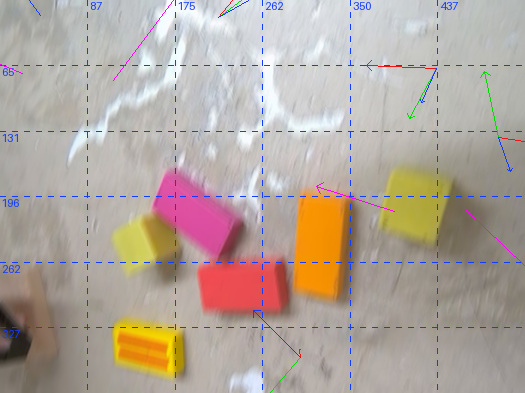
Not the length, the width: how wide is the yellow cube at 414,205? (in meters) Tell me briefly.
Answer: Close to 0.030 metres.
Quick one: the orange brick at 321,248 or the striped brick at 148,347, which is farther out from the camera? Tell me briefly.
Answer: The striped brick.
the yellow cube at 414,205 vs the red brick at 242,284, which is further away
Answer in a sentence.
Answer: That would be the red brick.
